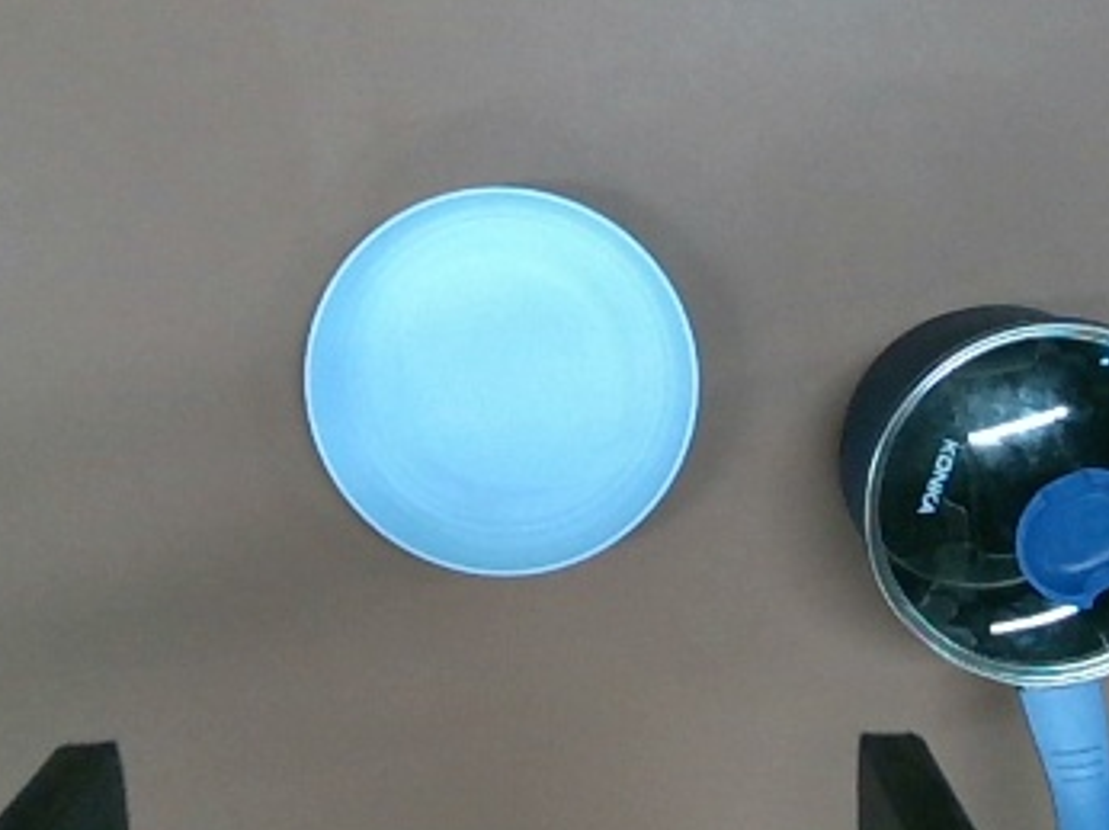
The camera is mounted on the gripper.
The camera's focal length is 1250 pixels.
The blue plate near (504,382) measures 20.1 centimetres across.
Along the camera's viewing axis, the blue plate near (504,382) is 64.7 centimetres out.
